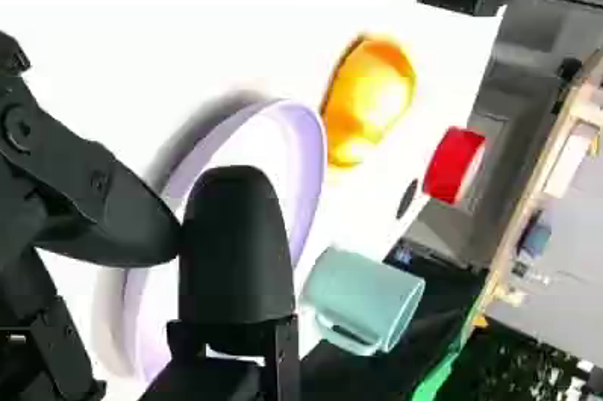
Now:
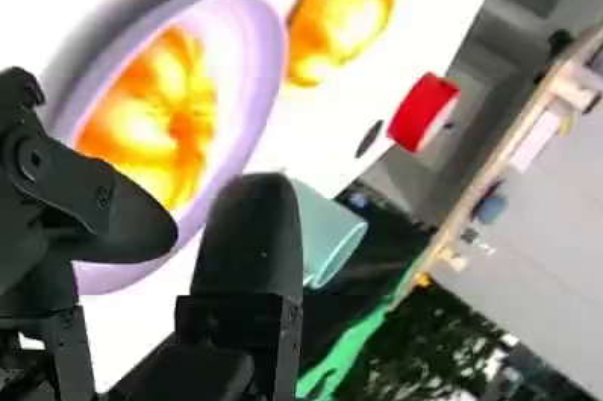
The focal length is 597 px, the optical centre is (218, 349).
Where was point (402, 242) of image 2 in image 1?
[458, 290]
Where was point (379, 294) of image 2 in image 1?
[443, 344]
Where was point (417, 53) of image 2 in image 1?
[441, 114]
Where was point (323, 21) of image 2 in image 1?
[355, 108]
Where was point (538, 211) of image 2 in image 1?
[586, 233]
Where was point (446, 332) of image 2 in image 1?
[515, 369]
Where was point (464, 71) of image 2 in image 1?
[485, 117]
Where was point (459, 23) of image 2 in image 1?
[473, 78]
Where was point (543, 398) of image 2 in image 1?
out of view
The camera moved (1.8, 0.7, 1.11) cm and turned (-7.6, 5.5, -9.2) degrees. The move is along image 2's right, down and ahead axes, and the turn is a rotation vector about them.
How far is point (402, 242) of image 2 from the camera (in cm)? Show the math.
In image 1: (458, 290)
Lens distortion: small
With the camera's turn undone = (458, 290) rotated by (7.6, -5.5, 9.2) degrees = (410, 247)
Shift in x = 410 - 402 = 8 px, too small to triangulate
Depth ~ 114.7 cm
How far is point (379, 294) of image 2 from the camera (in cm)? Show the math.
In image 1: (443, 344)
Lens distortion: small
With the camera's turn undone = (443, 344) rotated by (7.6, -5.5, 9.2) degrees = (385, 297)
Shift in x = 385 - 379 = 6 px, too small to triangulate
Depth ~ 113.7 cm
